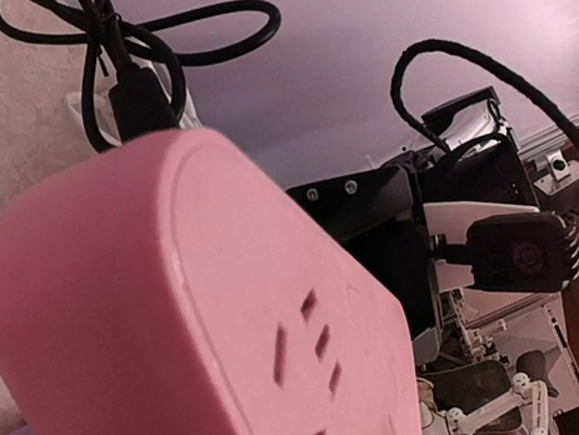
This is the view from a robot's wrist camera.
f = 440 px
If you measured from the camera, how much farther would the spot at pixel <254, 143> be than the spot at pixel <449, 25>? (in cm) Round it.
15 cm

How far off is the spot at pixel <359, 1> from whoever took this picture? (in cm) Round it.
65 cm

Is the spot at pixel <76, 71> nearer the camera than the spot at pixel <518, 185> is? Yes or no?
no

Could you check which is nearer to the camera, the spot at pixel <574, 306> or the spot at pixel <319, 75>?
the spot at pixel <319, 75>

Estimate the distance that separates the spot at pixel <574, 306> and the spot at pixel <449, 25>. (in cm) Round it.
508 cm

